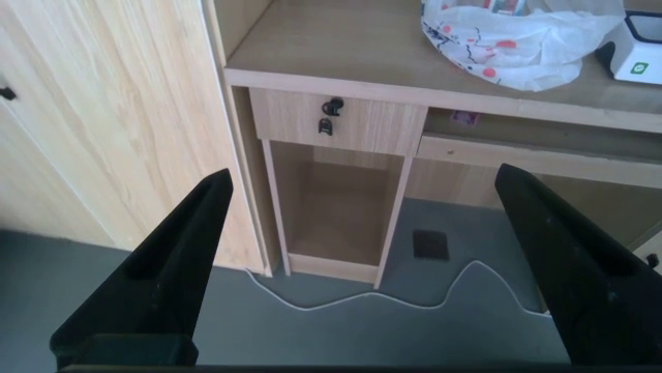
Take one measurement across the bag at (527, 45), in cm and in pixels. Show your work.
True span ~ 23.4 cm
Edge pixels: (434, 45), (598, 45)
Span in the image = 598 - 434 = 164 px
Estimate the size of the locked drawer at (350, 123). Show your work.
True span ~ 28.3 cm
Edge pixels: (254, 113), (421, 131)
Span in the image = sqrt((421 - 254)**2 + (131 - 113)**2) = 168 px
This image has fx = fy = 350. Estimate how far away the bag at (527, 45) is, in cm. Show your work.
Distance from the camera = focal length * true span / span in the image = 350 * 23.4 / 164 = 49.9 cm
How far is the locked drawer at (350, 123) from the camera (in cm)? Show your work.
Distance from the camera = focal length * true span / span in the image = 350 * 28.3 / 168 = 59.0 cm
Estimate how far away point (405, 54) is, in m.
0.563
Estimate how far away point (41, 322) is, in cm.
93.0
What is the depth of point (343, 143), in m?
0.610
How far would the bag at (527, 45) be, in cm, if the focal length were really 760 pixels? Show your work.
Distance from the camera = focal length * true span / span in the image = 760 * 23.4 / 164 = 108.4 cm
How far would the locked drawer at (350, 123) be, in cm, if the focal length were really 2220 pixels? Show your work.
Distance from the camera = focal length * true span / span in the image = 2220 * 28.3 / 168 = 374.0 cm
